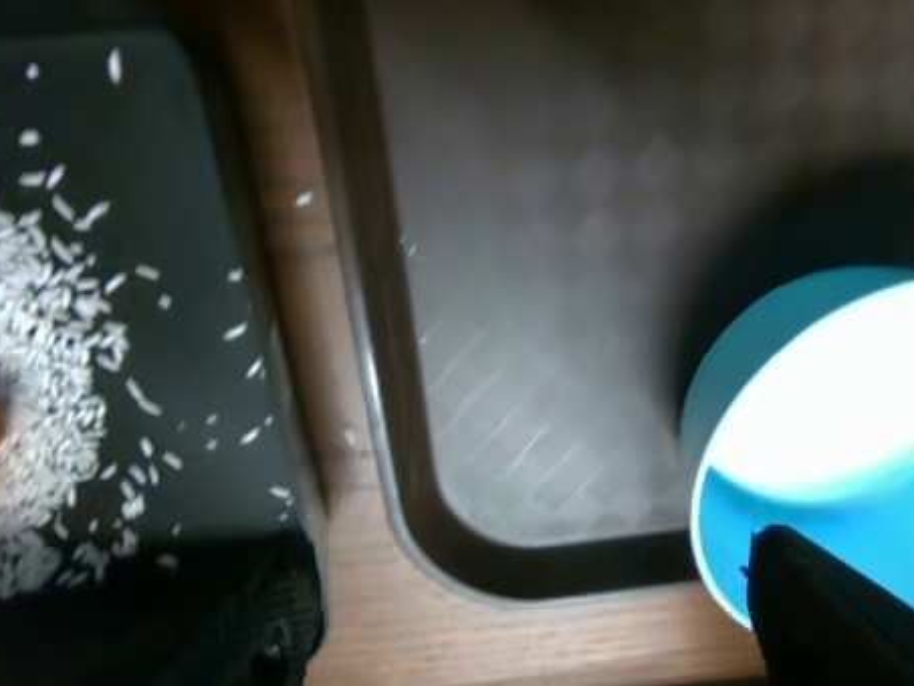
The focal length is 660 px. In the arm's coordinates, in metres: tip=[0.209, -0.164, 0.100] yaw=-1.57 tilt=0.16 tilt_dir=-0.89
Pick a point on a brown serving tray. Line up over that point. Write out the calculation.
Brown serving tray: at (592, 118)
Where the gripper would land: (481, 316)
Offset right in the image ≈ 0.031 m
Offset up in the image ≈ 0.057 m
Image right, in the arm's axes = (cos(yaw), sin(yaw)) = (cos(-1.57), sin(-1.57)) = (0.001, -1.000)
Image up, in the arm's axes = (-sin(yaw), cos(yaw)) = (1.000, 0.001)
Move = offset right * image right + offset up * image up = 0.031 * (0.001, -1.000) + 0.057 * (1.000, 0.001) = (0.057, -0.031) m
Goal = tip + move = (0.209, -0.164) + (0.057, -0.031) = (0.266, -0.195) m
Distance to move = sqrt(0.057^2 + (-0.031)^2) = 0.065 m
Lined up before the move (within 0.02 m)? 0.065 >= 0.02, so no
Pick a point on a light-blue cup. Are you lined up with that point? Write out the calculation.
Light-blue cup: at (900, 418)
Where the gripper would land: (481, 316)
Offset right in the image ≈ 0.145 m
Offset up in the image ≈ -0.041 m
Image right, in the arm's axes = (cos(yaw), sin(yaw)) = (cos(-1.57), sin(-1.57)) = (0.001, -1.000)
Image up, in the arm's axes = (-sin(yaw), cos(yaw)) = (1.000, 0.001)
Move = offset right * image right + offset up * image up = 0.145 * (0.001, -1.000) + (-0.041) * (1.000, 0.001) = (-0.041, -0.145) m
Goal = tip + move = (0.209, -0.164) + (-0.041, -0.145) = (0.168, -0.309) m
Distance to move = sqrt((-0.041)^2 + (-0.145)^2) = 0.151 m
Lined up (within 0.02 m)? 0.151 >= 0.02, so no
